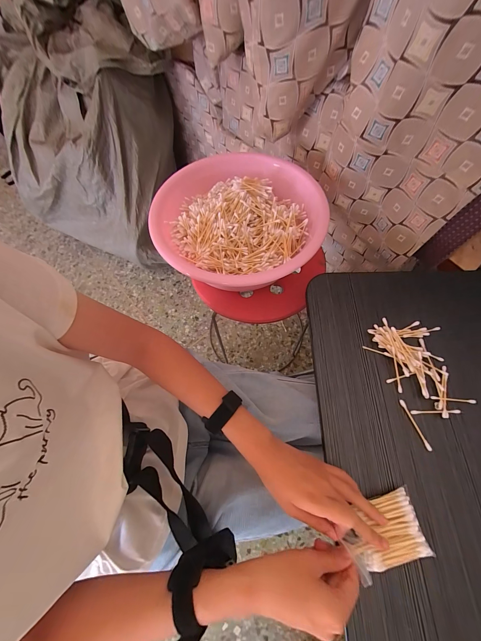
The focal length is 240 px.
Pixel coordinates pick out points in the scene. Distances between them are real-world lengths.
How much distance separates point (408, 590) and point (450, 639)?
1.97 inches

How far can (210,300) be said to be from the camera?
20.53 inches

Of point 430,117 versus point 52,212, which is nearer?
point 430,117

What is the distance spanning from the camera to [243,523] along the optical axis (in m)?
0.36

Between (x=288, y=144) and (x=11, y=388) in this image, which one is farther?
(x=288, y=144)

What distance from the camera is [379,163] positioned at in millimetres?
466

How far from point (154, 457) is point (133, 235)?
0.78m

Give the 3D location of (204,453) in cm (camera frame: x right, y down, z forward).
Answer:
(-6.4, 24.1, 43.4)

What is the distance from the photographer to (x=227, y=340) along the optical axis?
0.95m

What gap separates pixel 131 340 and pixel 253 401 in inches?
8.89

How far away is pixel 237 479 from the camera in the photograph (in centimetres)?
37.6

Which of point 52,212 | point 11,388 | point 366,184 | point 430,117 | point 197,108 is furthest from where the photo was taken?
point 52,212

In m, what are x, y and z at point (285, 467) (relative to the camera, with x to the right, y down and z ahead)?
(0.056, 0.179, 0.292)

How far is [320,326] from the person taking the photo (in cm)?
41.7

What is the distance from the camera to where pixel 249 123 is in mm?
689

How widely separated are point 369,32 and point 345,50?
5.7 cm

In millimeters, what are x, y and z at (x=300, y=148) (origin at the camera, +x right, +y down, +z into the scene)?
(150, -428, 615)

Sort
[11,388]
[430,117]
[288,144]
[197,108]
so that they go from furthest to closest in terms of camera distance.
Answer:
[197,108] → [288,144] → [430,117] → [11,388]

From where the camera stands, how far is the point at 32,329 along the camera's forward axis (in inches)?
8.28

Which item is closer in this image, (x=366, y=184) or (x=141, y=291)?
(x=366, y=184)

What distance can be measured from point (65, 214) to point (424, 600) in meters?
1.34

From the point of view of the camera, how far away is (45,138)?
2.562 feet

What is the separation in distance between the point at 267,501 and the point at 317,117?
0.76 m
